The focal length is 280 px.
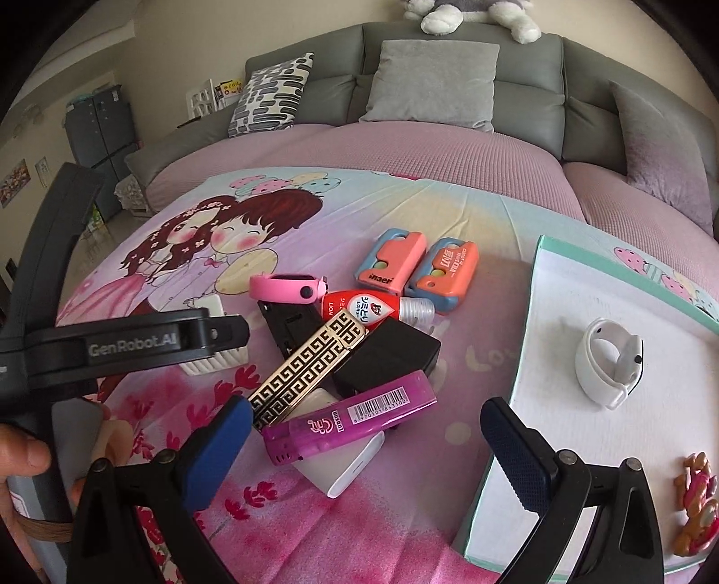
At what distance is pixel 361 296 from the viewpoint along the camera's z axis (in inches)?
7.23

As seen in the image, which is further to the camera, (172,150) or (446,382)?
(172,150)

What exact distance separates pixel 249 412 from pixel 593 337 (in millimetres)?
212

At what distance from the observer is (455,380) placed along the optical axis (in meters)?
0.157

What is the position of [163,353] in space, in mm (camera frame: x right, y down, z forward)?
(-76, 14, 84)

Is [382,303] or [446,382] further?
[382,303]

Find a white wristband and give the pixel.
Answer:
(606,364)

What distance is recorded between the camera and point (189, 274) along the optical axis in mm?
257

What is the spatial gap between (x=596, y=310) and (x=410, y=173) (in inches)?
13.36

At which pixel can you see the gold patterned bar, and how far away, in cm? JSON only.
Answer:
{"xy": [310, 368], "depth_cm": 13.7}

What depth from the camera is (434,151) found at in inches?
17.65

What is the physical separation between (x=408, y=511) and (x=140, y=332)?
0.141 meters

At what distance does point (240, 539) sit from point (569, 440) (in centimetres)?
18.9

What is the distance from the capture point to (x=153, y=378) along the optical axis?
6.74 inches

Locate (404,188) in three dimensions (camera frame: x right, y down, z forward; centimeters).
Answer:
(5.1, -16.5, 32.4)

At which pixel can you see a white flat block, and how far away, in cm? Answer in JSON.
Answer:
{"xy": [342, 467], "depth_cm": 11.0}

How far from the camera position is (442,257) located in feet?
0.664

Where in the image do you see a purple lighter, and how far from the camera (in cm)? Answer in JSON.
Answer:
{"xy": [350, 420], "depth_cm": 11.3}

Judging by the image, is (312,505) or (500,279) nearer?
(312,505)

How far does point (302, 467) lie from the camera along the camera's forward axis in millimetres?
113

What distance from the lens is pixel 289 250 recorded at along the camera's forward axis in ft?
0.841

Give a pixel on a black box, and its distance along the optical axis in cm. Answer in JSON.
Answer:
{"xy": [386, 359], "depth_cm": 14.4}
